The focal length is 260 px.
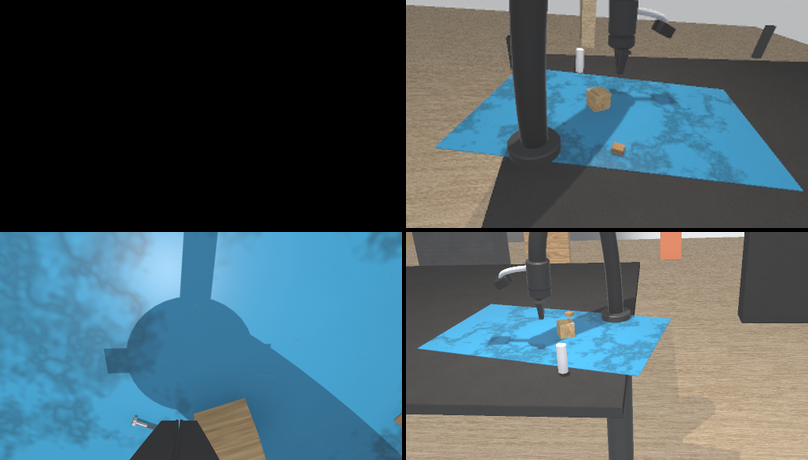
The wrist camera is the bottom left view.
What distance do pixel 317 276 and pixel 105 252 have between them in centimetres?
13.1

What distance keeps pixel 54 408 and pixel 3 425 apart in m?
0.043

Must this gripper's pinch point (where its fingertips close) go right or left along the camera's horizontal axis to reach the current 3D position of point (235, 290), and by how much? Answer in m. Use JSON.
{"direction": "right", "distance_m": 0.032}

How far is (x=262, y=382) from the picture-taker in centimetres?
19.3

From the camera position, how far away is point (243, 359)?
0.184m

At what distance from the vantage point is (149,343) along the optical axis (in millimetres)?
174

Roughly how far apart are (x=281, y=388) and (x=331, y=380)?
39 millimetres

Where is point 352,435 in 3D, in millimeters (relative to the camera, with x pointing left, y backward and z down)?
(-131, -221, 78)

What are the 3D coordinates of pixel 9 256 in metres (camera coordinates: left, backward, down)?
(0.110, -0.147, -0.051)

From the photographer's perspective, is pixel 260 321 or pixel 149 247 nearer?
pixel 149 247

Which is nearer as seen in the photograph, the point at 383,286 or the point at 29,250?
the point at 29,250

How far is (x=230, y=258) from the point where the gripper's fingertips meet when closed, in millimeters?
102

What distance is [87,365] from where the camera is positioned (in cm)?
17.8

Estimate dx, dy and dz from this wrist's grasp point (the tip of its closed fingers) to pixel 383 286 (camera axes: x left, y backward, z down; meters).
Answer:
(-0.130, -0.049, -0.078)

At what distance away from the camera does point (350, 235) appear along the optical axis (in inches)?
6.07

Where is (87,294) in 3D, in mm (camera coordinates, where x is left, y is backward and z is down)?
(70, -158, -32)

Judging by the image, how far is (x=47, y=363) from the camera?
0.175 m

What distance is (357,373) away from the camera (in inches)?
7.67

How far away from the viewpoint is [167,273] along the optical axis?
15.6cm

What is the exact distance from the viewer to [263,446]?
219mm

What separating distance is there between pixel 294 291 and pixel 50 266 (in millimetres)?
150

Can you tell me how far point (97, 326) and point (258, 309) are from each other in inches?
4.18

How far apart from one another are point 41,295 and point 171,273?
0.081 metres
